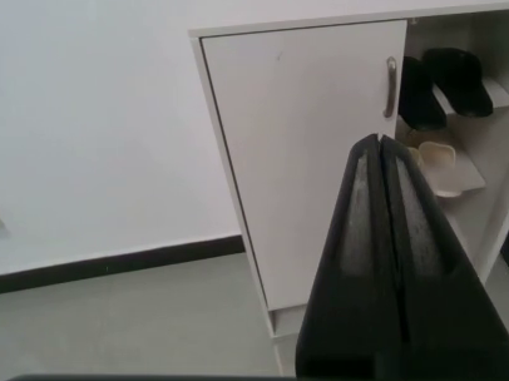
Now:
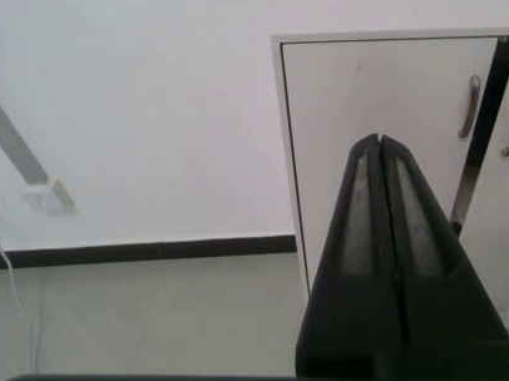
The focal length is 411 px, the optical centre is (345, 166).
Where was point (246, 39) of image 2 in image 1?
[173, 40]
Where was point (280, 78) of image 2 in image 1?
[203, 72]
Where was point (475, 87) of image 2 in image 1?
[392, 68]
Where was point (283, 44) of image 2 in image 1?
[203, 38]
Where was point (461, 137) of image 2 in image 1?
[387, 117]
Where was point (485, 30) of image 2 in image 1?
[396, 14]
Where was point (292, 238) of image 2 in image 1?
[239, 238]
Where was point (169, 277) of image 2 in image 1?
[120, 291]
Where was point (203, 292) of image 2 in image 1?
[157, 302]
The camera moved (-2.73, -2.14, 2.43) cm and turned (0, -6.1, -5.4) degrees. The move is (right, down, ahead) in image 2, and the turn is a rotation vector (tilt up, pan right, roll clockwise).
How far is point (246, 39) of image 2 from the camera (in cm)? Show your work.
Match in image 1: (173, 40)
Lens distortion: small
Corrected for the turn = (173, 40) rotated by (0, 6.1, 5.4) degrees = (234, 31)
Shift in x = 234 - 246 = -12 px
Pixels from centre = 234 - 345 = -111 px
Depth = (focal length * move right - pixels from centre * move ahead) / shift = (411 * (-2.73) - (-111) * 2.43) / (-12) = (-1122.03 - (-269.73)) / (-12) = -852.3 / (-12) = 71.0 cm
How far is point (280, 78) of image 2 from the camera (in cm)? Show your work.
Match in image 1: (203, 72)
Lens distortion: small
Corrected for the turn = (203, 72) rotated by (0, 6.1, 5.4) degrees = (259, 64)
Shift in x = 259 - 280 = -21 px
Pixels from centre = 259 - 345 = -86 px
Depth = (focal length * move right - pixels from centre * move ahead) / shift = (411 * (-2.73) - (-86) * 2.43) / (-21) = (-1122.03 - (-208.98)) / (-21) = -913.05 / (-21) = 43.5 cm
